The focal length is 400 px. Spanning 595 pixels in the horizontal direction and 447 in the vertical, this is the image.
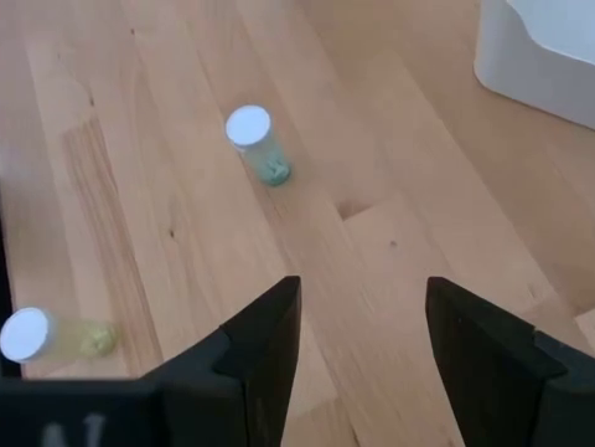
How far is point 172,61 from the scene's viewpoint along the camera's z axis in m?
0.347

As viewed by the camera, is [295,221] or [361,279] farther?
[295,221]

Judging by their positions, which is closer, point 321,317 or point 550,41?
point 321,317

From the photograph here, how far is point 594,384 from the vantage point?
0.170ft

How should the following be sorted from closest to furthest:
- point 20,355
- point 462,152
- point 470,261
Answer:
point 20,355, point 470,261, point 462,152

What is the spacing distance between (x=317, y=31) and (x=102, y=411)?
1.112ft

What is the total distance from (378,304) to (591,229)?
0.140 metres

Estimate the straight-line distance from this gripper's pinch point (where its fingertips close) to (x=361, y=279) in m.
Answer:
0.147

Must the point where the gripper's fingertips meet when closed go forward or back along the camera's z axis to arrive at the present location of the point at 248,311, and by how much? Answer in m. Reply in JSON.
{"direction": "back", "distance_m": 0.024}

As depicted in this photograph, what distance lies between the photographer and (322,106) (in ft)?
0.989

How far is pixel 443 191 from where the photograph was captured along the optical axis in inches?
10.23

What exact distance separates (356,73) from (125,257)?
0.710 feet

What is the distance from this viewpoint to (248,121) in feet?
0.772

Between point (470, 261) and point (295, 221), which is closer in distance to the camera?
point (470, 261)

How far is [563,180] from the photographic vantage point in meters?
0.245

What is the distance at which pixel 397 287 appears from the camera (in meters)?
0.246

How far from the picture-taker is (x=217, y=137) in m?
0.312

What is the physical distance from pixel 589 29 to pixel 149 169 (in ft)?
1.122

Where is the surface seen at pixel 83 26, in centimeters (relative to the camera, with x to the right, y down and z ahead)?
(-19.6, -18.1, 38.5)

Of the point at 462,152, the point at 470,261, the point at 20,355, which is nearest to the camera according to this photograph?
the point at 20,355

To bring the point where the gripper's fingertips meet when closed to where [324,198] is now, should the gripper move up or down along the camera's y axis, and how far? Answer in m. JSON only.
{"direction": "up", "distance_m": 0.036}

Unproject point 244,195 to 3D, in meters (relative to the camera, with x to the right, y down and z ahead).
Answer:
(-0.037, -0.020, 0.290)

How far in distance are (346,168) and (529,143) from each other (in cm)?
12.5

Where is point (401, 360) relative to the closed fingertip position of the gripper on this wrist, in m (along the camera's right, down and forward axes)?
(0.041, 0.062, 0.124)

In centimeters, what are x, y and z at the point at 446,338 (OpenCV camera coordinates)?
(3.4, 2.6, 8.9)

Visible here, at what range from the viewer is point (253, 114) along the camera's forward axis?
236 millimetres
